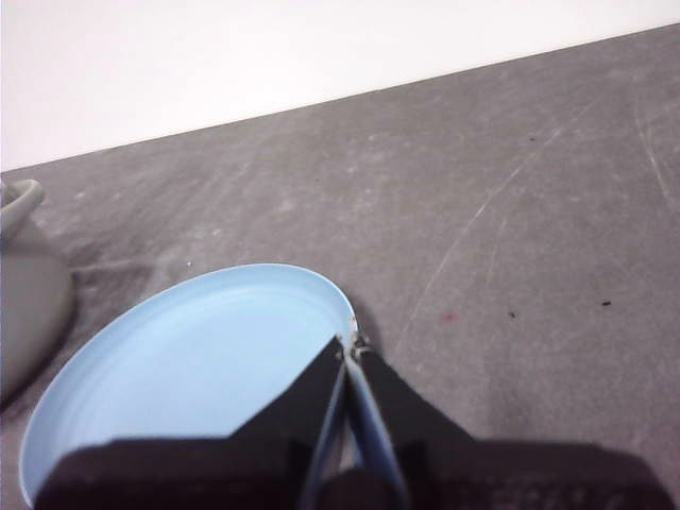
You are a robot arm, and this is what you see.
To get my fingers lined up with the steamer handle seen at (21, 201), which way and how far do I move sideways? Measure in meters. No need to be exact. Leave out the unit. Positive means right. -0.21
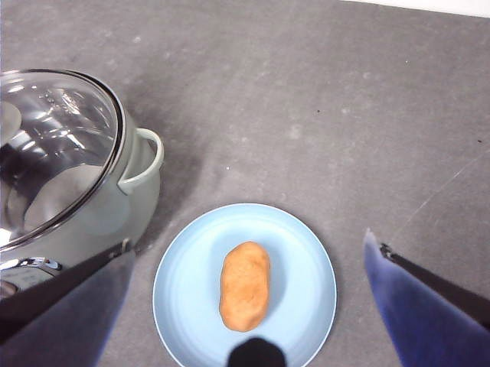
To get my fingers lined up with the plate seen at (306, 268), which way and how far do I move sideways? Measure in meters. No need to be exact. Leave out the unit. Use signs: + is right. 0.06
